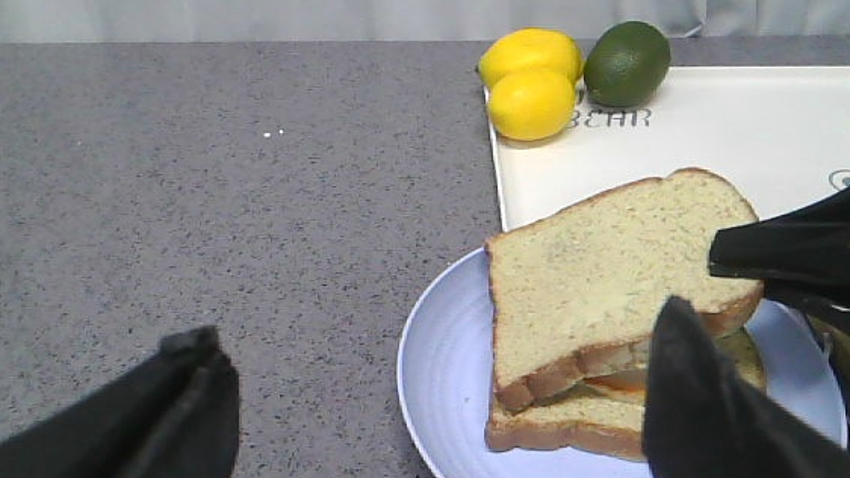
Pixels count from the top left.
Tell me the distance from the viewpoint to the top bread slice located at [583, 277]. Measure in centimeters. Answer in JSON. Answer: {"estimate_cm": 39.1}
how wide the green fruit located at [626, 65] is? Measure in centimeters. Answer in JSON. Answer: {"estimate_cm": 6.2}
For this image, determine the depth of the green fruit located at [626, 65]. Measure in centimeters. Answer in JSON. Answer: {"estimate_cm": 61.3}
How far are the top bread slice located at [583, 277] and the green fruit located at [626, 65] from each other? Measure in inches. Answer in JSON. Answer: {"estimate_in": 11.1}
